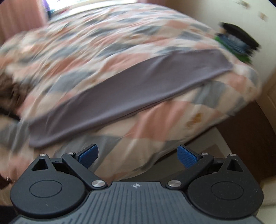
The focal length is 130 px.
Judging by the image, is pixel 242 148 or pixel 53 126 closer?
pixel 53 126

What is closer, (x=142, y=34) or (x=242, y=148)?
(x=142, y=34)

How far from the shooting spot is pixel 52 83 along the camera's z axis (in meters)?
0.408

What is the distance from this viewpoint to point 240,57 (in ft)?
1.839

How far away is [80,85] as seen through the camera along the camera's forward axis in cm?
38.2

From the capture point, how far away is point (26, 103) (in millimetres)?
348

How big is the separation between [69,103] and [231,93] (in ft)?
1.862

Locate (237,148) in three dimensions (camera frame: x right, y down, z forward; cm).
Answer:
(88.1, 26.2, 87.3)

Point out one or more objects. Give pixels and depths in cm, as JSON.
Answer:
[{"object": "strip", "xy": [130, 93], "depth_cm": 37.2}]

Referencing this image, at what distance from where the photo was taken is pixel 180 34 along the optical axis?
622 mm

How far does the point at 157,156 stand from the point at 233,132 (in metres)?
1.016

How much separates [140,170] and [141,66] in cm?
32.7

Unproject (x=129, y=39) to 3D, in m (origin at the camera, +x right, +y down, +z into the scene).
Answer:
(-0.035, -0.398, 0.566)

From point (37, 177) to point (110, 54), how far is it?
55.0cm

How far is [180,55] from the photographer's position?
460 mm

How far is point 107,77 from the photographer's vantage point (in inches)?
16.24

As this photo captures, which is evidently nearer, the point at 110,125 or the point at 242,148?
the point at 110,125

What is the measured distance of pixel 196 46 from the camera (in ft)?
1.799
